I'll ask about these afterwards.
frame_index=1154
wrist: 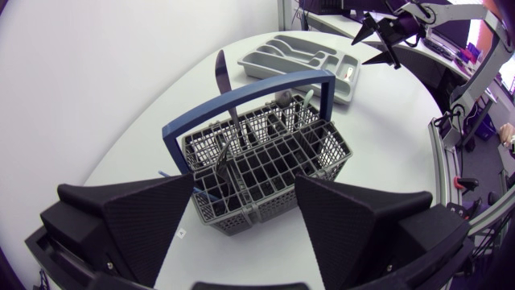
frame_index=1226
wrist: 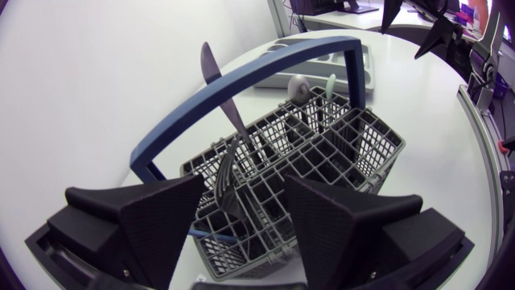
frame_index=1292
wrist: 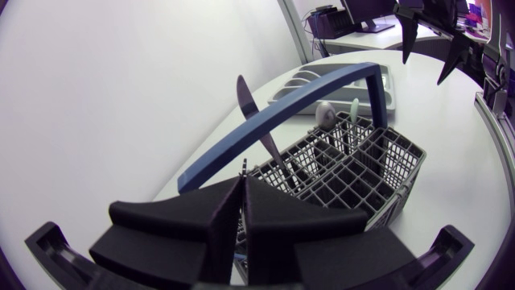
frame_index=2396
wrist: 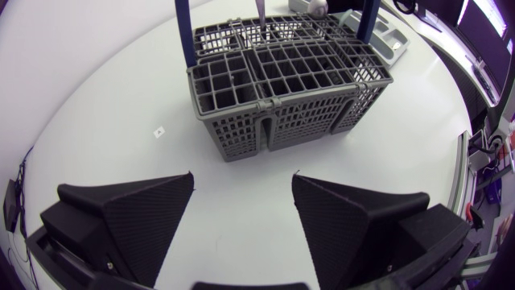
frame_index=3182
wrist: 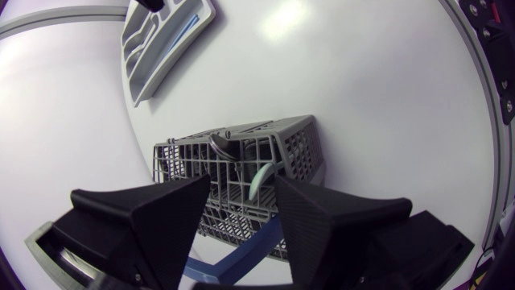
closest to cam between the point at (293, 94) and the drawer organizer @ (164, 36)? The point at (293, 94)
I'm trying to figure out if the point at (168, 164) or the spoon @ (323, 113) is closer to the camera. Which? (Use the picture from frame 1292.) The spoon @ (323, 113)
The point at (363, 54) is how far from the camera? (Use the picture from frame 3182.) Around 0.177 m
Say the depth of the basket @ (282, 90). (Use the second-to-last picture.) Around 0.163 m
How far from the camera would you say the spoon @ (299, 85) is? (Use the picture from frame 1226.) Around 0.214 m
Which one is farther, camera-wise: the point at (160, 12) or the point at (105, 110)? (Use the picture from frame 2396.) The point at (160, 12)
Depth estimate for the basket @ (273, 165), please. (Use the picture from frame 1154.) Around 0.234 m
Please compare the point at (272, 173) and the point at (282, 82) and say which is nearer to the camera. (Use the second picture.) The point at (272, 173)
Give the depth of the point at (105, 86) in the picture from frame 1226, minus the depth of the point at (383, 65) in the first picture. -0.207 m
